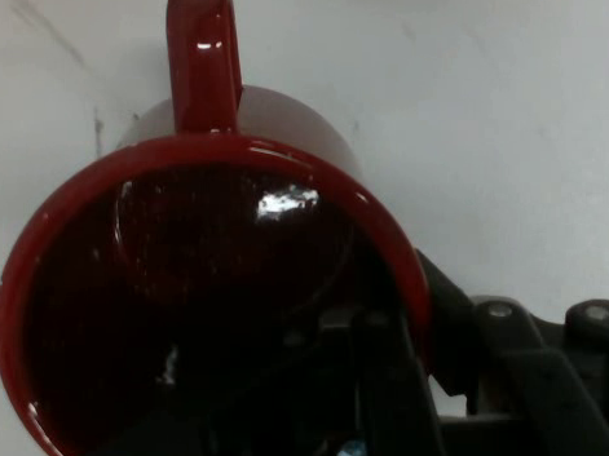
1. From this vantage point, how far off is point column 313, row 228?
About 0.213 metres
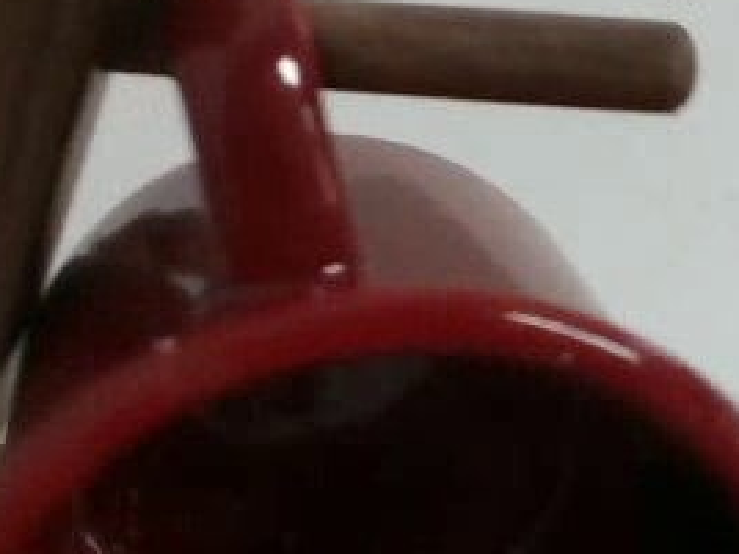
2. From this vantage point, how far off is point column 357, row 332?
About 0.145 metres
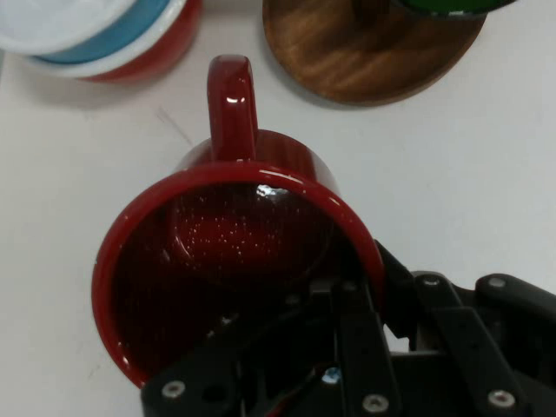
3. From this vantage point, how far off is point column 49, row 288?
About 0.362 metres
